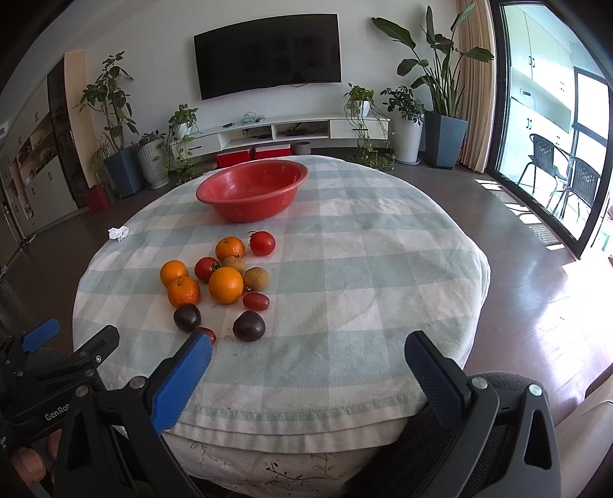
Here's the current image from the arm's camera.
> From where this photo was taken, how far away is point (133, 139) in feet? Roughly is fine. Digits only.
6
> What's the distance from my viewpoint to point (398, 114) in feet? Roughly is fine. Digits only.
6
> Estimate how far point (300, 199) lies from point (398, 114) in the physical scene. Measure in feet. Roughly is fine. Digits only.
6
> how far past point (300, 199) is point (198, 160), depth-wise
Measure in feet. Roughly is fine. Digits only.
5
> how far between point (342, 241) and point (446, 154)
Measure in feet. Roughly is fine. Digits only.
7
